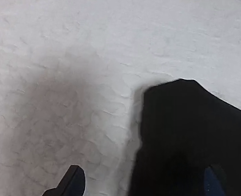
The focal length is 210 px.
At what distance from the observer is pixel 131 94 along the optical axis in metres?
0.22

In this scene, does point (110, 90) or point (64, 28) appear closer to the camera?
point (110, 90)

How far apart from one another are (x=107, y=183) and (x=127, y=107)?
0.250 feet

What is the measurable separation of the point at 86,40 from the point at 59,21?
5.7 cm

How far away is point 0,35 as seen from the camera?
0.831ft

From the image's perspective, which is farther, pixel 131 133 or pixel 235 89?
pixel 235 89

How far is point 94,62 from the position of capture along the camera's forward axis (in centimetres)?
23.6

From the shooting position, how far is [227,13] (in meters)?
0.32

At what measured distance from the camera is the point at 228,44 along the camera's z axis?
10.83 inches

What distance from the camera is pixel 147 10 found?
0.963 feet

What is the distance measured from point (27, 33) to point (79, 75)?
107 mm

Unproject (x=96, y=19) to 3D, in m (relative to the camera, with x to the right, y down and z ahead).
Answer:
(-0.034, -0.108, 0.275)

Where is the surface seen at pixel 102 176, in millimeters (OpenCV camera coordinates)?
(-17, 68, 178)

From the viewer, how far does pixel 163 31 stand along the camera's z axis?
27.2cm

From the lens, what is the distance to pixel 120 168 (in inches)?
7.18

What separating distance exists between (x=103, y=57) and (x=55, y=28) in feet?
0.27

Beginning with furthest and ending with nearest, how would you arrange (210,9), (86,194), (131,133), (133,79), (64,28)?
(210,9)
(64,28)
(133,79)
(131,133)
(86,194)
